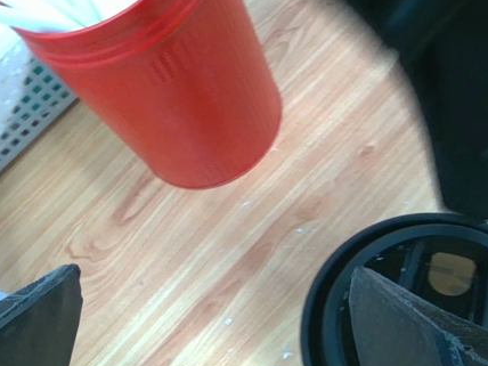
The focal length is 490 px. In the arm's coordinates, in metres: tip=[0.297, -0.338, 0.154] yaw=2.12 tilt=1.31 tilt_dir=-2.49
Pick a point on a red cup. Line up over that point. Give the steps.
Red cup: at (164, 67)
Spot straight below the gripper: (303, 352)
Gap right in the picture ~ -0.034 m
Gap up in the picture ~ 0.109 m
Picture right, in the arm's axes = (cos(yaw), sin(yaw)) = (cos(2.12), sin(2.12)) = (-0.522, 0.853)
Picture up, in the arm's axes = (-sin(yaw), cos(yaw)) = (-0.853, -0.522)
Move = gap right * picture right + gap up * picture up = -0.034 * (-0.522, 0.853) + 0.109 * (-0.853, -0.522) = (-0.075, -0.086) m
New position = tip + move = (0.297, -0.338) + (-0.075, -0.086) = (0.222, -0.424) m
Length of the move = sqrt((-0.075)**2 + (-0.086)**2) = 0.114 m
Lined up before the move (within 0.02 m)? 0.114 >= 0.02, so no
